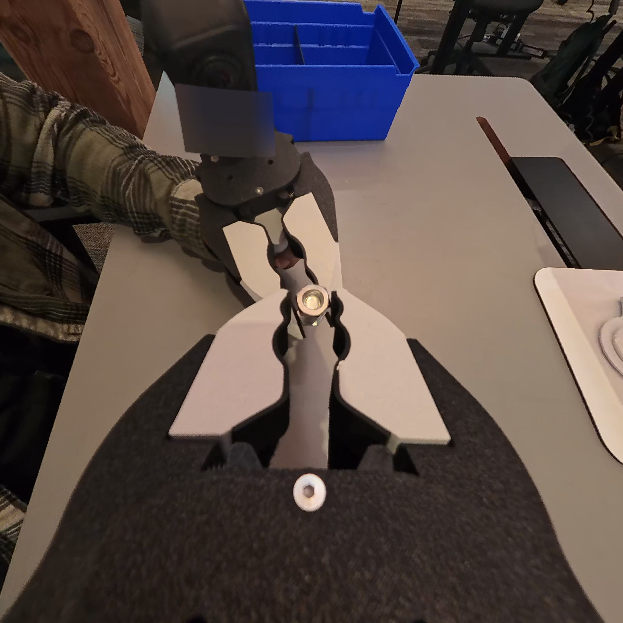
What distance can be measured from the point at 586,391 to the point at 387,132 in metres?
0.44

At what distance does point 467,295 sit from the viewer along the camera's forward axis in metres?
0.32

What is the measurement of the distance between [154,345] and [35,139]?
0.815 ft

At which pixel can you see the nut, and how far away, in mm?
(312, 300), 140 mm

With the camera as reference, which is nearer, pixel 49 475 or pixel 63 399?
pixel 49 475

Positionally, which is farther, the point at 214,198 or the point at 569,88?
the point at 569,88

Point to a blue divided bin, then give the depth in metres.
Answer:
(330, 101), 0.371 metres

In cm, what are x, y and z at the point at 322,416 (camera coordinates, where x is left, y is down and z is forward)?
(-1.1, 9.9, 24.7)

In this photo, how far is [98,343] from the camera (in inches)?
10.37

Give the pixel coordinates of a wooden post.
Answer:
(67, 50)

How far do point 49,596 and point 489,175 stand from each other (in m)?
0.57

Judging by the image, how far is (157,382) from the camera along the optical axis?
75mm

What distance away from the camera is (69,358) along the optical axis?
30.0cm

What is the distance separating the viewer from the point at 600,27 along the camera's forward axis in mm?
1613

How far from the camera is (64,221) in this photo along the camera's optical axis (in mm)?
398

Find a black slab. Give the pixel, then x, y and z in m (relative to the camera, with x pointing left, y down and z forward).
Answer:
[566,208], at (-0.387, -0.156, 0.397)

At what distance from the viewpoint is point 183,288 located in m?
0.30

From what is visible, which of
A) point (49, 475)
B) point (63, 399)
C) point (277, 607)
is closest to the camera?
point (277, 607)

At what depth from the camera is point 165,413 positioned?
0.07 metres

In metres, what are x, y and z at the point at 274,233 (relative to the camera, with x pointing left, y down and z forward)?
(0.029, -0.062, 0.208)

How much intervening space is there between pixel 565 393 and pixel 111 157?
540 millimetres
